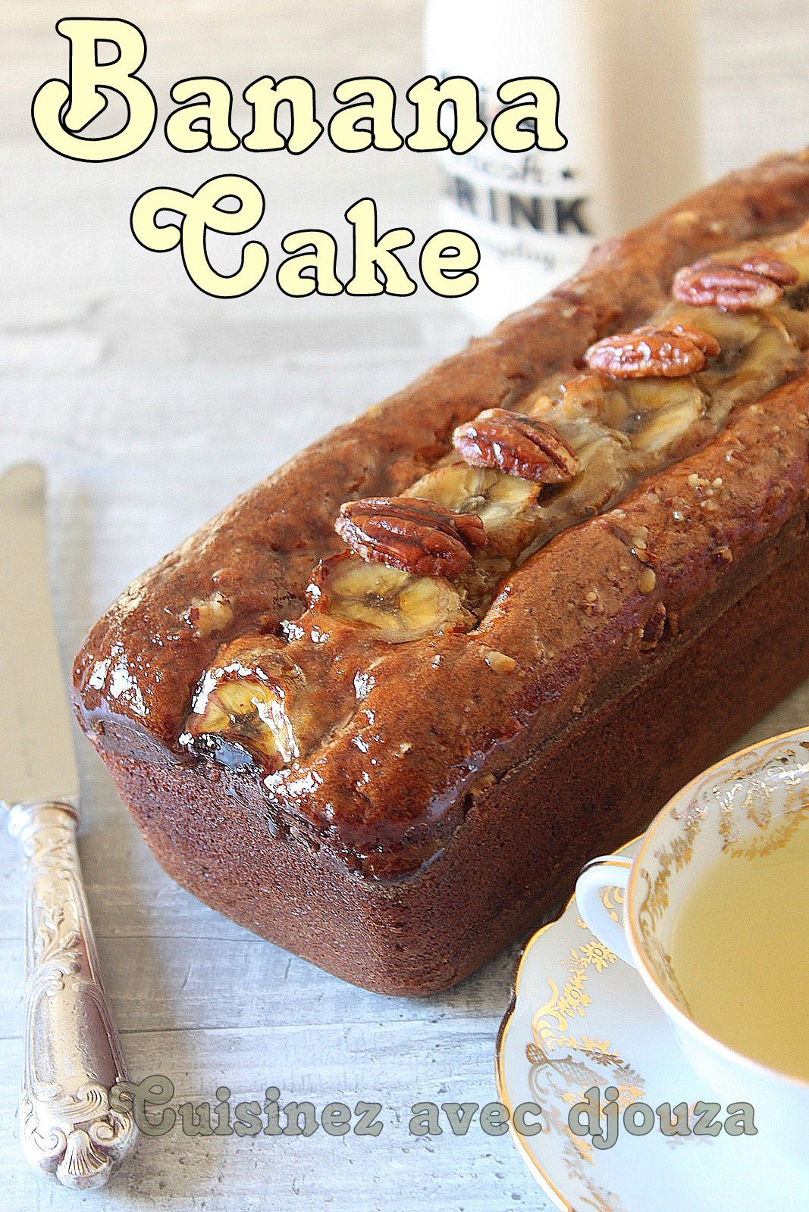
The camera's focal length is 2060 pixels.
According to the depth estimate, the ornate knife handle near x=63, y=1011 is 39.7 cm from the camera.
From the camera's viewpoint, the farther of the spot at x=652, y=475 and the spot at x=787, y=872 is the spot at x=652, y=475.
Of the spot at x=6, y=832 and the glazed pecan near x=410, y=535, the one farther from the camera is the spot at x=6, y=832.
